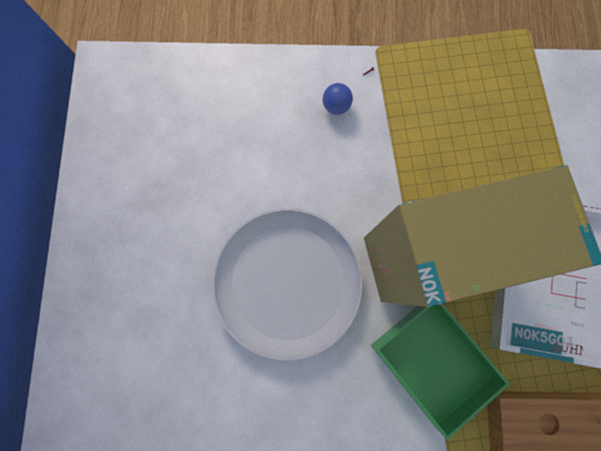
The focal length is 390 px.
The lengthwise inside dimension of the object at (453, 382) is 113 millimetres.
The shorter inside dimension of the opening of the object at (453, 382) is 86 millimetres.
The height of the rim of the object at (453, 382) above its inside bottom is 32 millimetres.
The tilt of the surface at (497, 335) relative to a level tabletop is 89 degrees.
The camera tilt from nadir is 10 degrees.
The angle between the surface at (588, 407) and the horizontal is 0 degrees.
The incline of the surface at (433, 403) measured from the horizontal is 0 degrees.
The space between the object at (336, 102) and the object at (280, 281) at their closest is 135 millimetres.
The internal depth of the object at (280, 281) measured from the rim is 22 millimetres.
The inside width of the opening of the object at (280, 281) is 172 millimetres.
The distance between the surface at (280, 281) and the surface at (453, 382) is 236 millimetres.
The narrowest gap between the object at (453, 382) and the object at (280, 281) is 36 millimetres.
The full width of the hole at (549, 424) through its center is 22 millimetres.
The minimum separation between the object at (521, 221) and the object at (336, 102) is 162 millimetres.
